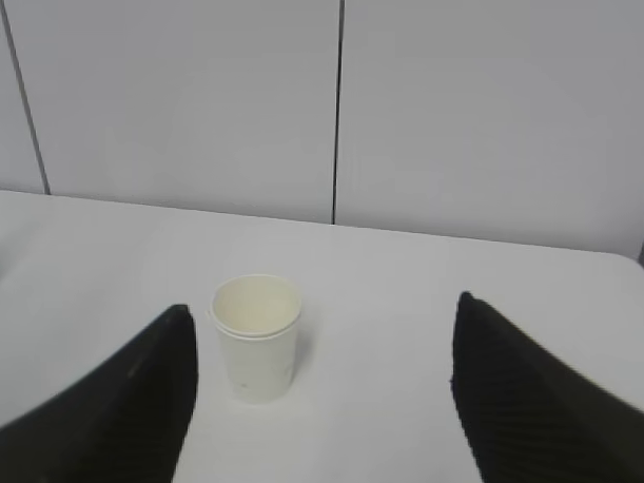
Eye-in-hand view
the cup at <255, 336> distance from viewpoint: 0.392 metres
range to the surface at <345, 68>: 0.597 metres
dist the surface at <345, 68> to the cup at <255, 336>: 0.351 metres
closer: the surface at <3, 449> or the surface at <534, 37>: the surface at <3, 449>
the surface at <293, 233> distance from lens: 0.666 metres
